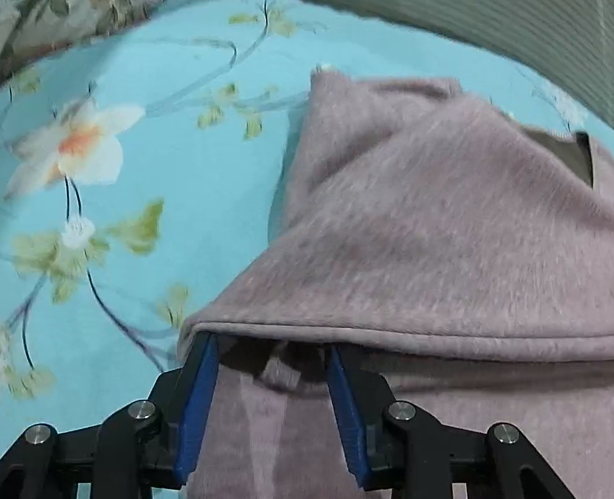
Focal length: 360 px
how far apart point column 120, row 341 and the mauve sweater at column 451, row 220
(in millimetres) 141
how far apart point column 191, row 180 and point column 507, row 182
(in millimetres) 160
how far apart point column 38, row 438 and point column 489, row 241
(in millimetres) 165
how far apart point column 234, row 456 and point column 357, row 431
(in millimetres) 53
